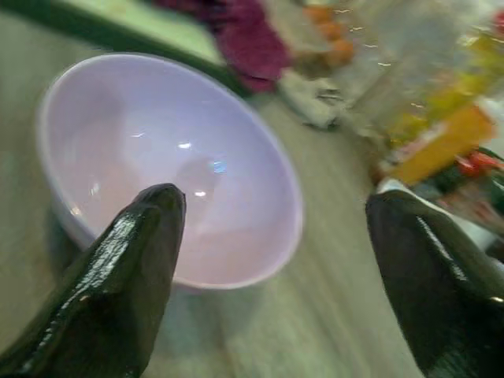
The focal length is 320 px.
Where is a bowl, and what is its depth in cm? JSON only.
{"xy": [130, 122], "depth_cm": 19.1}
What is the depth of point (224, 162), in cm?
21.7
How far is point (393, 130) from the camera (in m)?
0.514
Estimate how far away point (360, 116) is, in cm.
50.0
